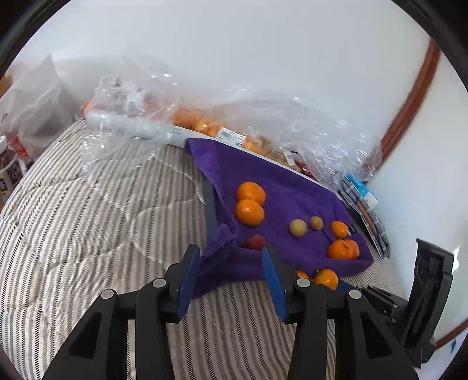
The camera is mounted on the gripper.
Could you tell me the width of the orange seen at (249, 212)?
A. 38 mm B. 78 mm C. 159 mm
A
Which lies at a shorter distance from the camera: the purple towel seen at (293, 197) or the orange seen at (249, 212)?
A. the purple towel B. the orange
B
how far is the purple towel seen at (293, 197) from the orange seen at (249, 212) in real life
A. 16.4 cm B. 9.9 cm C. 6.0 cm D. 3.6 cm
A
